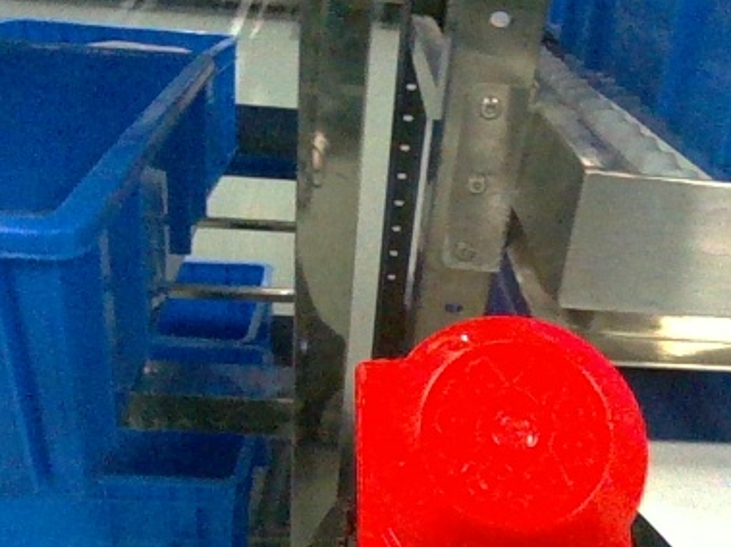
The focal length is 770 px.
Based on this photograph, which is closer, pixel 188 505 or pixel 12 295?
pixel 12 295

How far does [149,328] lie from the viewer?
1.698ft

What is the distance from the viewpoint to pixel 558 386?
78mm

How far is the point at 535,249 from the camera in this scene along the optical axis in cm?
43.3

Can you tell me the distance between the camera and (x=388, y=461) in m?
0.077

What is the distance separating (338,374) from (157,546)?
0.387 metres

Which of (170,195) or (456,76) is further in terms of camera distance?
(170,195)

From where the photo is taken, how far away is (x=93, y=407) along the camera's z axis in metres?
0.419

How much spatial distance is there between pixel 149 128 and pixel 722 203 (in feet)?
1.119

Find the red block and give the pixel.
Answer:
(500, 478)

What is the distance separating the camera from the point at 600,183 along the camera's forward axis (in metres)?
0.347

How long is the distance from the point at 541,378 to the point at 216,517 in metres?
0.754

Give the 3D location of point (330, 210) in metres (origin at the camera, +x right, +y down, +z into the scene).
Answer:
(-0.020, -0.036, 0.462)

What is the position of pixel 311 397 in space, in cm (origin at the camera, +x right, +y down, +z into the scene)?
(-3.8, 9.0, 55.0)

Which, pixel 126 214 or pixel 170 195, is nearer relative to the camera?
pixel 126 214

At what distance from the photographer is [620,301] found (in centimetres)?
37.4

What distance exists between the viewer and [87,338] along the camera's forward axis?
0.400 meters

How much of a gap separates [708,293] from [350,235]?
8.28 inches
